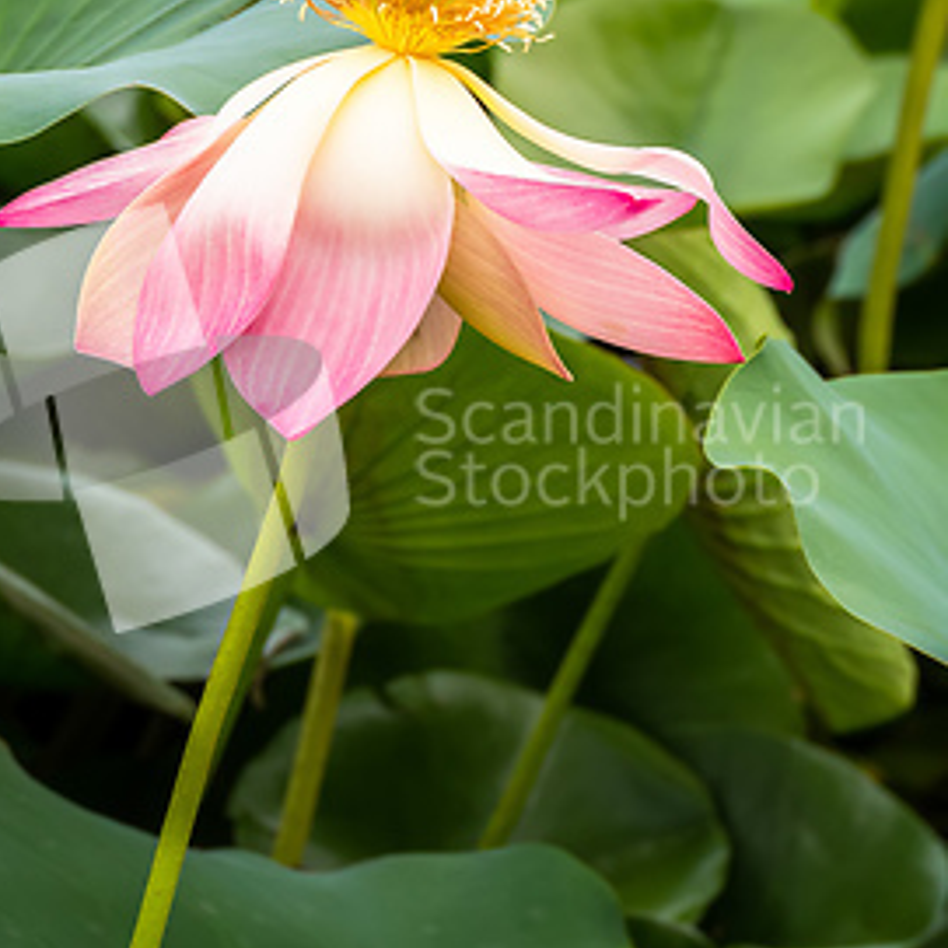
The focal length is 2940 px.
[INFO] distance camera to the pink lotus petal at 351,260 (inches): 25.1
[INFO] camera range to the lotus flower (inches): 25.3
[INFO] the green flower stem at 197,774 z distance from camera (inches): 27.1
